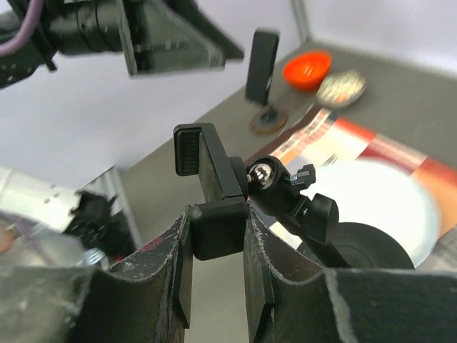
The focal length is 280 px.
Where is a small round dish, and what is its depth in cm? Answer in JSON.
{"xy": [341, 87], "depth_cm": 60.9}
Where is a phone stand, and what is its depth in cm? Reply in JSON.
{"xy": [261, 68], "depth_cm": 58.6}
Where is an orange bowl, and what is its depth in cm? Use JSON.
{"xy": [307, 69], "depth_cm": 69.6}
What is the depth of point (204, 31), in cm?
32.8
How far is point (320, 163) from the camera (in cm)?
53.3
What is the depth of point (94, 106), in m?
0.721
